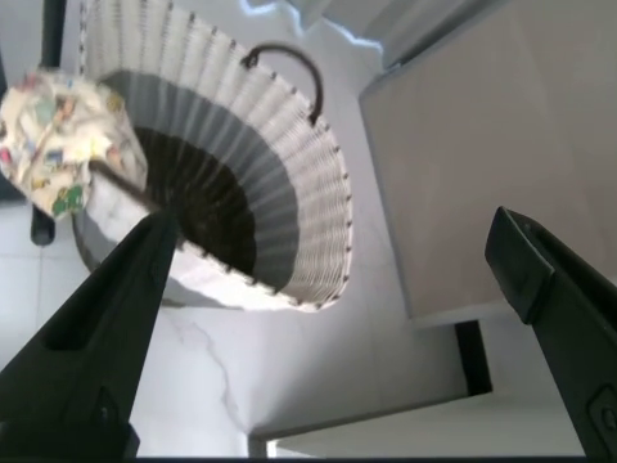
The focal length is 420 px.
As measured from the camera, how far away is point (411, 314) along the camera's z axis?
1.335 metres

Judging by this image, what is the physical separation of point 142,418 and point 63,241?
39.4 centimetres

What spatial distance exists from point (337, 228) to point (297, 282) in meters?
0.120

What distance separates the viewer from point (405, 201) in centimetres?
135.5

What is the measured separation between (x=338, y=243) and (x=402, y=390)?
75.3 cm

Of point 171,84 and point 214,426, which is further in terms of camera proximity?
point 214,426

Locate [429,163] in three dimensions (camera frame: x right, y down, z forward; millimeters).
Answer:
(374, -209, 1291)

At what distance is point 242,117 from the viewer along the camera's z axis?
78.2cm

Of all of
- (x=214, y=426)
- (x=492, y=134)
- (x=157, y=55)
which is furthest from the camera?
(x=492, y=134)

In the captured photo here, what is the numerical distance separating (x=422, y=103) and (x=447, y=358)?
2.736 feet

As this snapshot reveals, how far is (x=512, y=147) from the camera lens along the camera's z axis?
1105 millimetres

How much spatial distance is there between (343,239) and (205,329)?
1.491 ft

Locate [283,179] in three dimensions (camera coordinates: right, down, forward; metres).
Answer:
(-0.049, -0.101, 0.811)

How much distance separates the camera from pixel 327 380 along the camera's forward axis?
110.4 cm

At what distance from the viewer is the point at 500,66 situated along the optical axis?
1.135m

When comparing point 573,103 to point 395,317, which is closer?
point 573,103

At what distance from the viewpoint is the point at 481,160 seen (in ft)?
3.838

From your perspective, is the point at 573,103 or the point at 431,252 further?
the point at 431,252

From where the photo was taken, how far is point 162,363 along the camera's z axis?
88.4 centimetres

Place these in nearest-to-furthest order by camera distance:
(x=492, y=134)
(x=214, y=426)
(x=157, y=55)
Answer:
(x=157, y=55), (x=214, y=426), (x=492, y=134)

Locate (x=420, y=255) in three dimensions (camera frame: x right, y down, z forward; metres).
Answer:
(0.352, 0.074, 1.310)

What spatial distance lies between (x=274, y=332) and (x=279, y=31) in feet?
3.226

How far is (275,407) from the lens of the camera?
3.294ft
